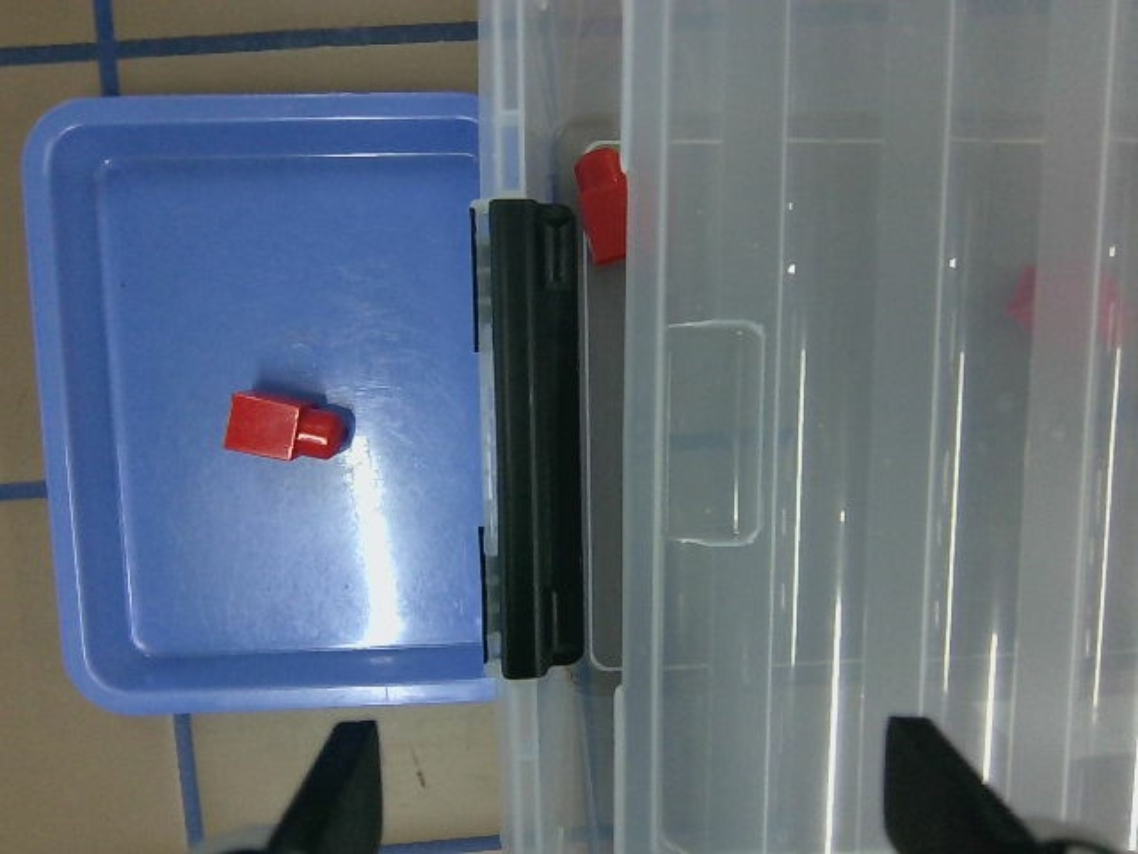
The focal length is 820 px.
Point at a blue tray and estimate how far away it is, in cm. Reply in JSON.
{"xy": [226, 244], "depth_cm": 45.9}
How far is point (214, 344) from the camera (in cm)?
46.4
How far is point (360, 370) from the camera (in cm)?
46.9
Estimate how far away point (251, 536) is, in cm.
47.5
